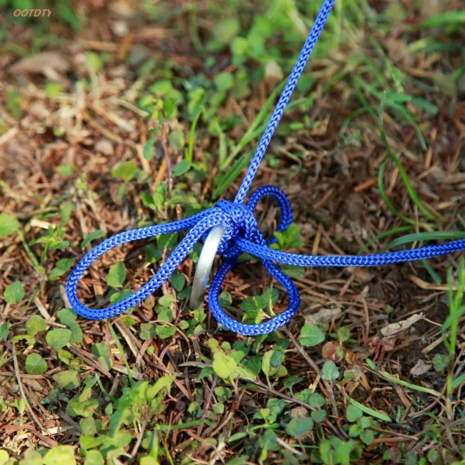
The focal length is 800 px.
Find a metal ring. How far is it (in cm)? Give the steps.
Position in the image: (205, 265)
Endpoints: (192, 309), (218, 225)
Apparent size = sqrt((218 - 192)^2 + (309 - 225)^2) = 88 px
Real size ≈ 3.0 cm
Distance = focal length * real size / apparent size = 800 * 3.0 / 88 = 27.3 cm
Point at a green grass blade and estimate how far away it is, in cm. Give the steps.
Position in the image: (254, 125)
Endpoints: (224, 168), (285, 80)
Apparent size = sqrt((285 - 224)^2 + (168 - 80)^2) = 107 px
Real size ≈ 4.4 cm
Distance = focal length * real size / apparent size = 800 * 4.4 / 107 = 32.9 cm
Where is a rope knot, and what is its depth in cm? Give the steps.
Position in the image: (236, 226)
Endpoints: (232, 256), (239, 203)
Apparent size = sqrt((239 - 232)^2 + (256 - 203)^2) = 53 px
Real size ≈ 1.9 cm
Distance = focal length * real size / apparent size = 800 * 1.9 / 53 = 28.7 cm
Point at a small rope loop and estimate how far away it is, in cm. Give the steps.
Position in the image: (159, 275)
Endpoints: (71, 305), (223, 214)
Apparent size = sqrt((223 - 71)^2 + (305 - 214)^2) = 177 px
Real size ≈ 6.2 cm
Distance = focal length * real size / apparent size = 800 * 6.2 / 177 = 28.0 cm
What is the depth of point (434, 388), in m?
0.275
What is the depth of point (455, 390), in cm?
27.4
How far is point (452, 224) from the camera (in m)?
0.309
